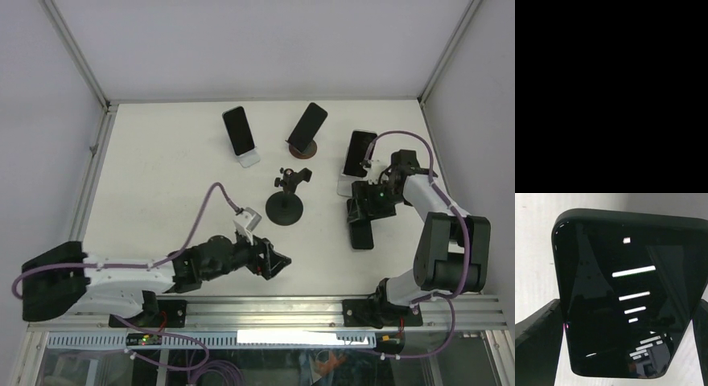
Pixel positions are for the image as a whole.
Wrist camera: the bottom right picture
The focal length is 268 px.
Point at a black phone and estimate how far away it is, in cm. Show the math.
Pixel: (636, 289)
Edge pixels: (559, 290), (699, 302)
Span in pixels = √((699 − 559)² + (302 − 290)²) = 141 px
Actual span ≈ 7.0 cm
Depth = focal length × actual span / span in pixels = 268 × 7.0 / 141 = 13.3 cm
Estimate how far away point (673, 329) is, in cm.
14.9
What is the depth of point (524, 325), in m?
0.104
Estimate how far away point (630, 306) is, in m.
0.138
